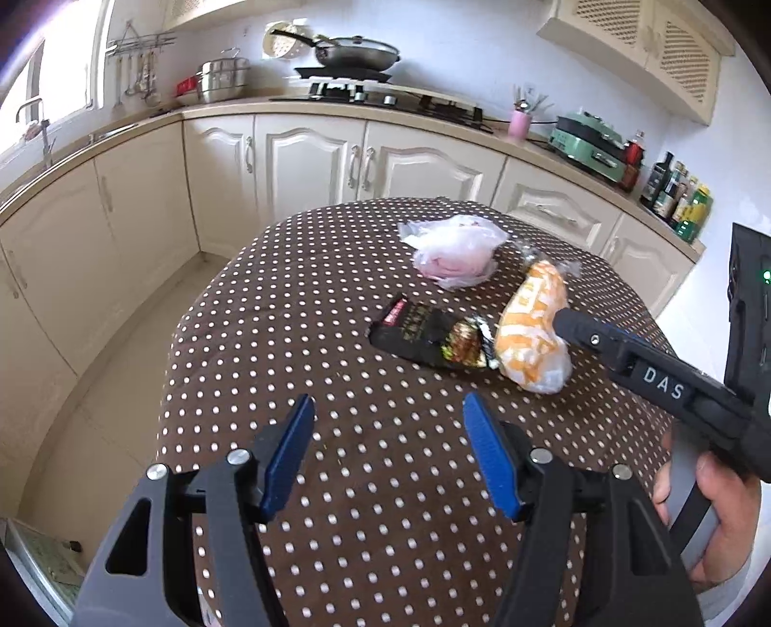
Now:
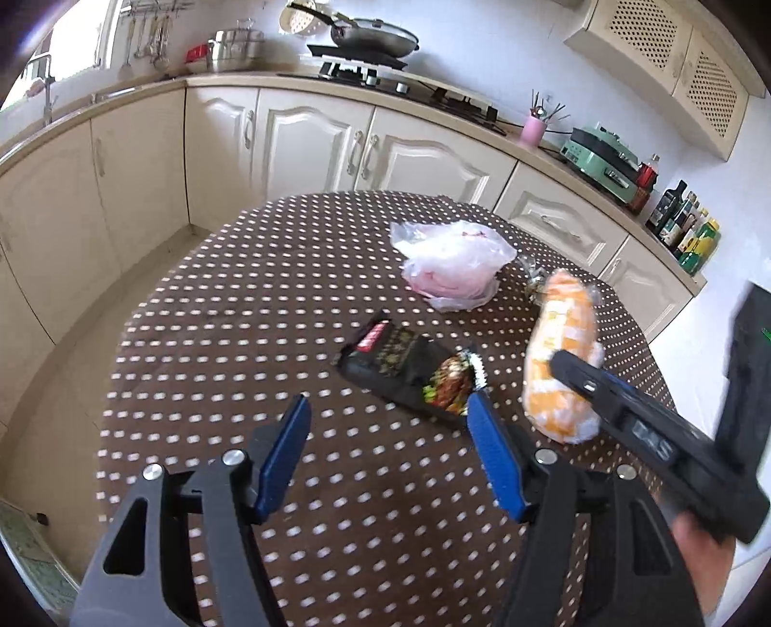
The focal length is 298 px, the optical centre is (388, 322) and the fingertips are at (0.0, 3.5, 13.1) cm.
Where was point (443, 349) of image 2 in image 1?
[454, 318]
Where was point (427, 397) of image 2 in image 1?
[446, 355]
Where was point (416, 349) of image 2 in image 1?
[431, 320]
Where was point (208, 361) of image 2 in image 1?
[258, 345]
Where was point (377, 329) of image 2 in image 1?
[398, 307]
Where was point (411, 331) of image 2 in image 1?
[426, 305]
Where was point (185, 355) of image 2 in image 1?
[237, 343]
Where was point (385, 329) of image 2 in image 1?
[404, 306]
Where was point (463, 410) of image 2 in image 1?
[477, 362]
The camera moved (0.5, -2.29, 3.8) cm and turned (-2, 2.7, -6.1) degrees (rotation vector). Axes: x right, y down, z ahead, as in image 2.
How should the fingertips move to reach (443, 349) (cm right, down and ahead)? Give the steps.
In image 1: (454, 318)
Lens distortion: small
With the camera's turn undone = (454, 318) rotated by (2, -2.7, 6.1) degrees = (440, 314)
Disparity in y = 314 - 349 = -35 px
Pixels from centre = 314 - 322 = -8 px
Depth = (focal length * move down - pixels from centre * move ahead) / disparity = (298 * (-2.29) - (-8) * 3.8) / (-35) = (-682.42 - (-30.4)) / (-35) = -652.02 / (-35) = 18.6 cm
Right of the camera = (x - centre x) * depth / focal length = (443 - 388) * 18.6 / 298 = 3.4 cm
Down from the camera = (y - centre y) * depth / focal length = (349 - 322) * 18.6 / 298 = 1.7 cm
Offset = (right, down, depth) - fingertips = (3.4, 1.7, 18.6) - (0.0, 3.5, 13.1) = (3.4, -1.8, 5.5) cm
Would the fingertips close on that exact spot? no
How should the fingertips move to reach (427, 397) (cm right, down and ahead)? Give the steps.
In image 1: (446, 355)
Lens distortion: small
With the camera's turn undone = (446, 355) rotated by (2, -2.7, 6.1) degrees = (428, 349)
Disparity in y = 349 - 397 = -48 px
Pixels from centre = 349 - 322 = 27 px
Depth = (focal length * move down - pixels from centre * move ahead) / disparity = (298 * (-2.29) - 27 * 3.8) / (-48) = (-682.42 - 102.6) / (-48) = -785.02 / (-48) = 16.4 cm
Right of the camera = (x - centre x) * depth / focal length = (427 - 388) * 16.4 / 298 = 2.1 cm
Down from the camera = (y - centre y) * depth / focal length = (397 - 322) * 16.4 / 298 = 4.1 cm
Offset = (right, down, depth) - fingertips = (2.1, 4.1, 16.4) - (0.0, 3.5, 13.1) = (2.1, 0.6, 3.3) cm
Would the fingertips close on that exact spot? no
